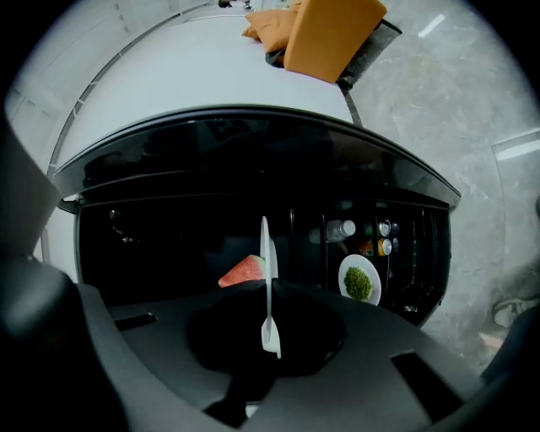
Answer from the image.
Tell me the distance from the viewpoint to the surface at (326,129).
Maybe 3.1 inches.
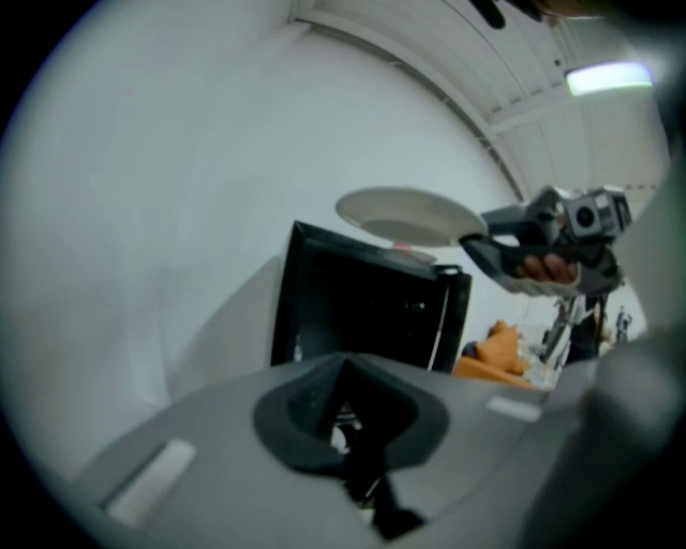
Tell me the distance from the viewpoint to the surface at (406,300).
Maybe 15.3 inches.
